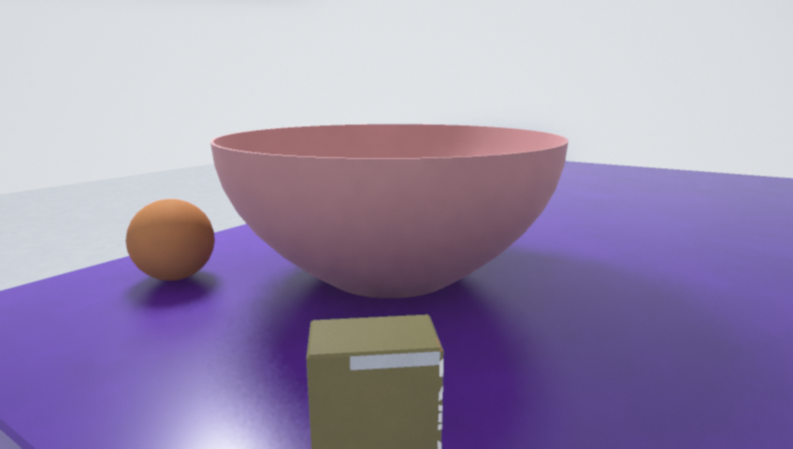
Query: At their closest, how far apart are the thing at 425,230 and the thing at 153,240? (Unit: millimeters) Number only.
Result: 28
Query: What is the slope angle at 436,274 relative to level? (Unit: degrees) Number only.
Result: 43
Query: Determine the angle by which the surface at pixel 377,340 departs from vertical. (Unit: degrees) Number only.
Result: 90
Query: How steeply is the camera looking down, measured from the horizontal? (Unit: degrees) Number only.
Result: 15
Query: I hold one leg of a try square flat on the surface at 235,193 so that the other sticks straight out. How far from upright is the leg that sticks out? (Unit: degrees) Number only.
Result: 74
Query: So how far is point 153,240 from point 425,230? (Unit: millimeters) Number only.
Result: 185
